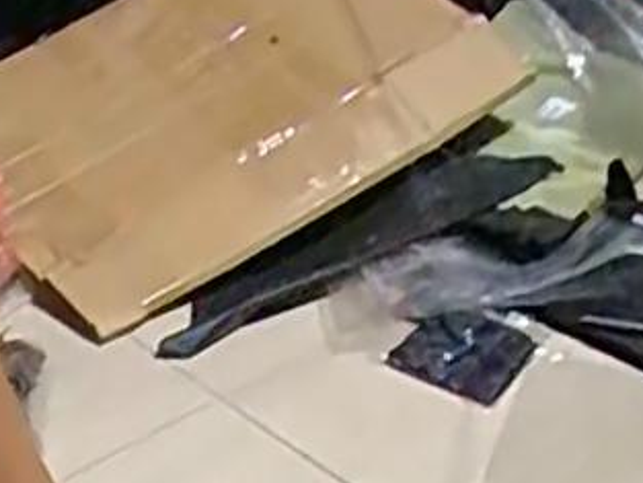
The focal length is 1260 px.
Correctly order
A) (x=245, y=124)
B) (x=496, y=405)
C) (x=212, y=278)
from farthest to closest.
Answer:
(x=245, y=124)
(x=212, y=278)
(x=496, y=405)

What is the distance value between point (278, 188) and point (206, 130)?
145mm

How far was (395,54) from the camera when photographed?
161.1cm

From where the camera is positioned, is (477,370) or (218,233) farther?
(218,233)

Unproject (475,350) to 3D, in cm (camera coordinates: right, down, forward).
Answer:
(16.2, 11.4, 131.2)

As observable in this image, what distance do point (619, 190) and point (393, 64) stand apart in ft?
1.056

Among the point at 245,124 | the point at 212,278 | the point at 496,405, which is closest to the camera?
the point at 496,405

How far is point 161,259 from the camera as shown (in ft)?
4.897

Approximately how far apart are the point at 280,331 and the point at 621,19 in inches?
29.42

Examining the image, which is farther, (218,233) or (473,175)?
(473,175)

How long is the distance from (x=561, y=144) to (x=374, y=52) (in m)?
0.271

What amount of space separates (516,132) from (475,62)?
0.119 m

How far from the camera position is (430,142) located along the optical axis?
153.0 cm

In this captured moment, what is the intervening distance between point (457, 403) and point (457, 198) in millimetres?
419

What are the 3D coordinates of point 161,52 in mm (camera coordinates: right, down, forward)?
(-207, -243, 1661)

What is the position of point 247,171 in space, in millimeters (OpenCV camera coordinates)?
(-89, -83, 1530)

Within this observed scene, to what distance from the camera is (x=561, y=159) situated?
1629 millimetres

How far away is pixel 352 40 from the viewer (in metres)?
1.624

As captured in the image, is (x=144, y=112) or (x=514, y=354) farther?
(x=144, y=112)

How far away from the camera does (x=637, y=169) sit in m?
1.648

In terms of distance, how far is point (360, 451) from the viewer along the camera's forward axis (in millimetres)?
1225

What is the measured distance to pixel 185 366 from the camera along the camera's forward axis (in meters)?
1.342

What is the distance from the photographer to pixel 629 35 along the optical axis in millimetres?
1819
